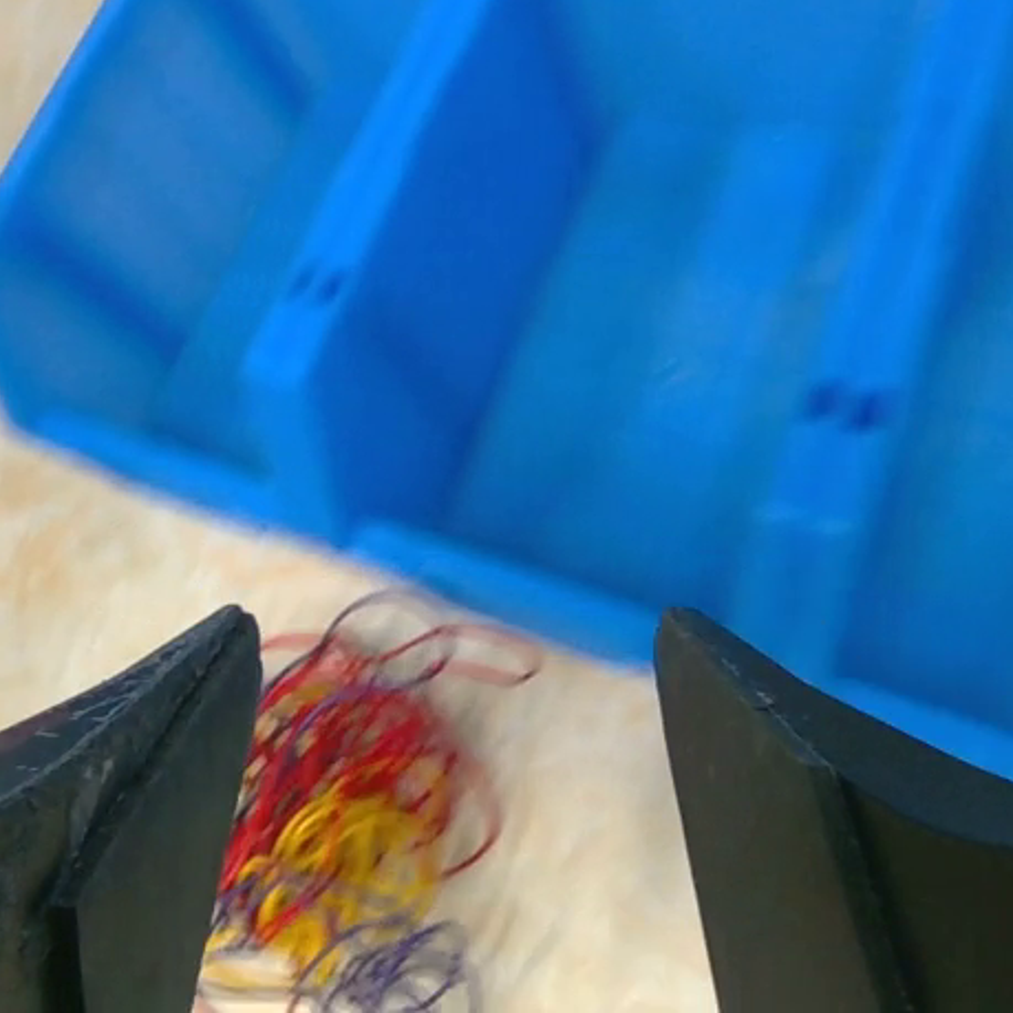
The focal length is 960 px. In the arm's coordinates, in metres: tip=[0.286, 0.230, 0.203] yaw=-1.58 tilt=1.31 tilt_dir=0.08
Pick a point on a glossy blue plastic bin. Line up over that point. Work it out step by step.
Glossy blue plastic bin: pixel (391, 168)
Spot straight below the gripper: (647, 780)
Offset right in the picture ≈ -0.047 m
Offset up in the picture ≈ 0.164 m
Picture right, in the arm's axes = (cos(yaw), sin(yaw)) = (cos(-1.58), sin(-1.58)) = (-0.009, -1.000)
Picture up, in the arm's axes = (-sin(yaw), cos(yaw)) = (1.000, -0.009)
Move = offset right × picture right + offset up × picture up = -0.047 × (-0.009, -1.000) + 0.164 × (1.000, -0.009) = (0.164, 0.046) m
Goal = tip + move = (0.286, 0.230) + (0.164, 0.046) = (0.450, 0.276) m
Distance to move = √(0.164² + 0.046²) = 0.170 m
Already lined up (within 0.02 m)? 0.170 ≥ 0.02, so no
